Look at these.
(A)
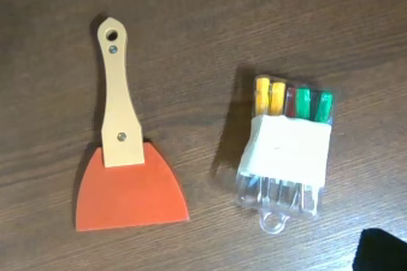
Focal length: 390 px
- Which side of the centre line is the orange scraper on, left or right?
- Left
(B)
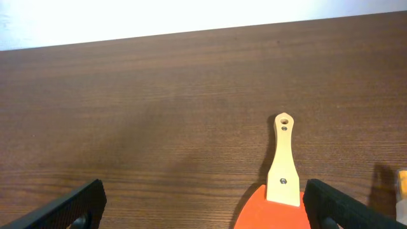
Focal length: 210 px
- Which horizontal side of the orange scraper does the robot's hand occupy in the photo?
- Left
